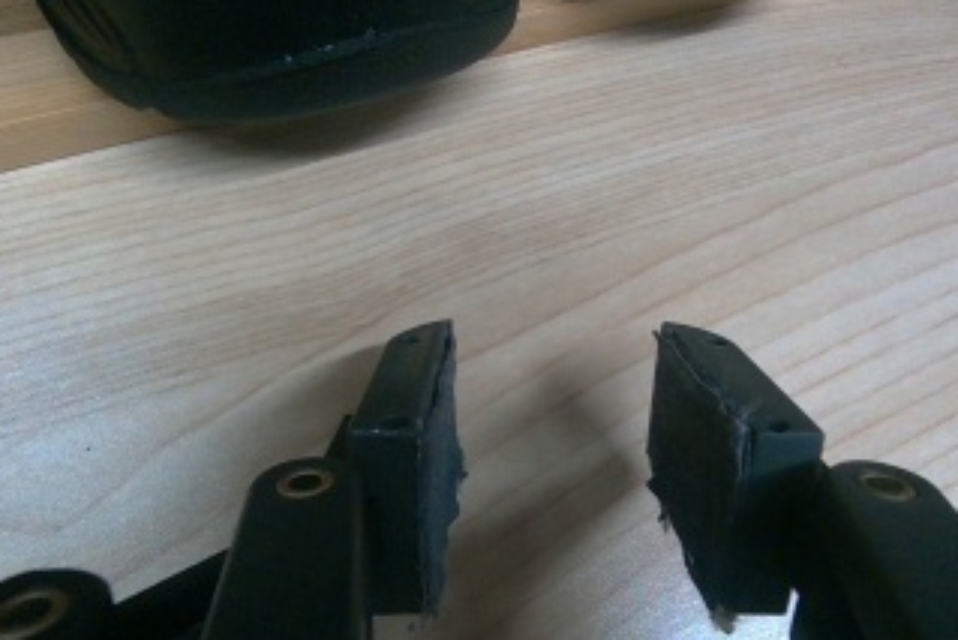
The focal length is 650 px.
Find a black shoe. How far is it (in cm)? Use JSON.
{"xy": [280, 46], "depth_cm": 9.4}
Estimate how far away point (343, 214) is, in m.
0.124
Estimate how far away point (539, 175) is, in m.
0.135
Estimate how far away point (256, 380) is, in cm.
11.0
